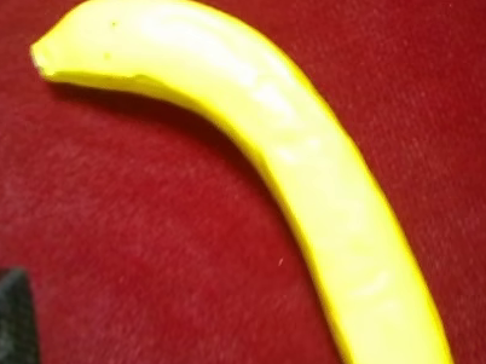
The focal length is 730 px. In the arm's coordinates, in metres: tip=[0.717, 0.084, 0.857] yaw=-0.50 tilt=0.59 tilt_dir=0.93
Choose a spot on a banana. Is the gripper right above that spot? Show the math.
Banana: at (179, 51)
Going straight down, the gripper lands at: (271, 288)
Offset right in the picture ≈ -0.031 m
Offset up in the picture ≈ 0.073 m
Picture right, in the arm's axes = (cos(yaw), sin(yaw)) = (cos(-0.50), sin(-0.50)) = (0.878, -0.479)
Picture up, in the arm's axes = (-sin(yaw), cos(yaw)) = (0.479, 0.878)
Move = offset right × picture right + offset up × picture up = -0.031 × (0.878, -0.479) + 0.073 × (0.479, 0.878) = (0.008, 0.079) m
Goal = tip + move = (0.717, 0.084) + (0.008, 0.079) = (0.725, 0.163) m
Length of the move = √(0.008² + 0.079²) = 0.079 m
Lined up (within 0.02 m)? 0.079 ≥ 0.02, so no
